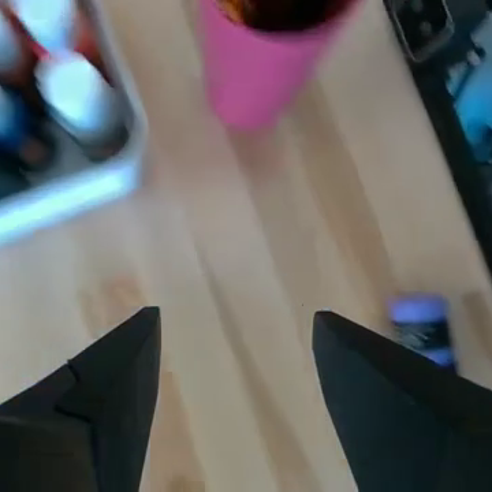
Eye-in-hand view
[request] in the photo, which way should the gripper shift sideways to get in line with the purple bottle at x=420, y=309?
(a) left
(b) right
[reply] b
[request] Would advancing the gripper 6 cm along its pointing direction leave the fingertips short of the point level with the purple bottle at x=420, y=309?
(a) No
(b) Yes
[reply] b
